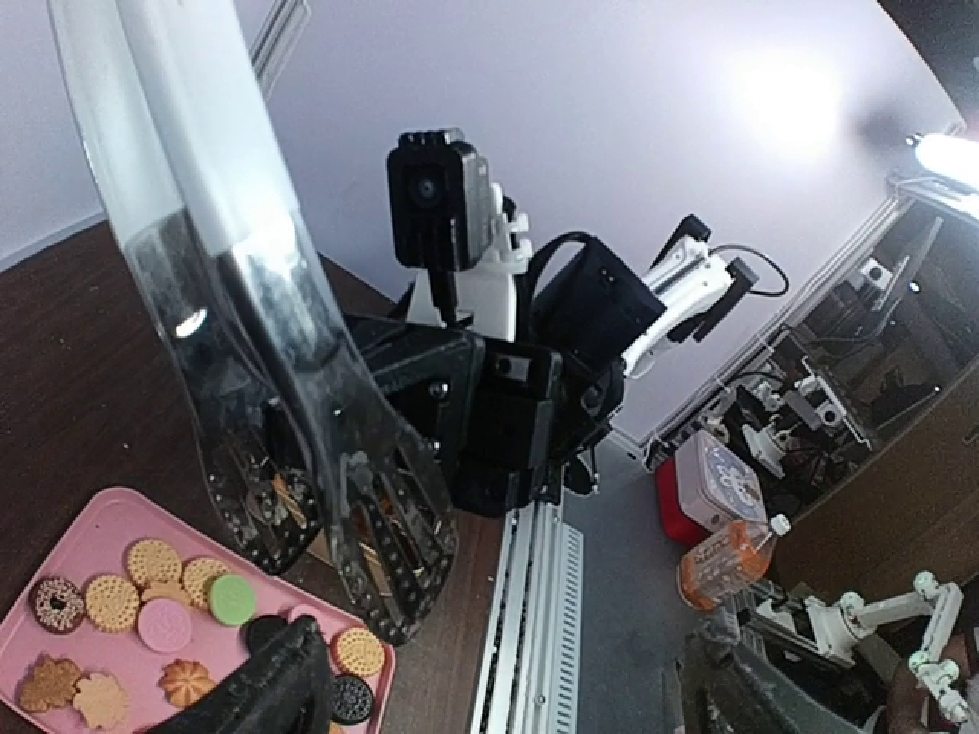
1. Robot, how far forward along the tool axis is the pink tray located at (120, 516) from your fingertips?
0.208 meters
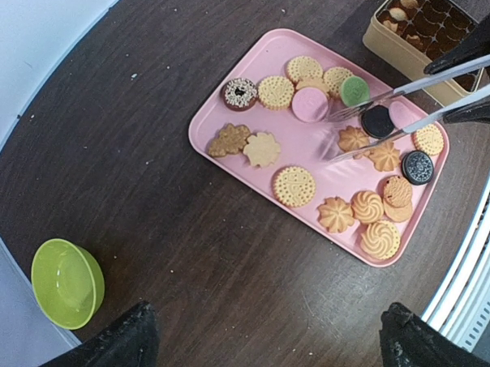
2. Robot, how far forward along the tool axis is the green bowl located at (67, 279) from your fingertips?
0.140 meters
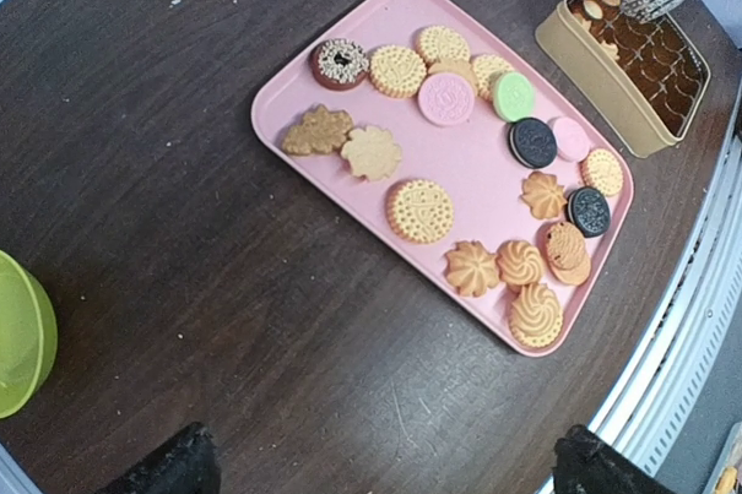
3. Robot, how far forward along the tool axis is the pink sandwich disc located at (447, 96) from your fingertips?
0.270 meters
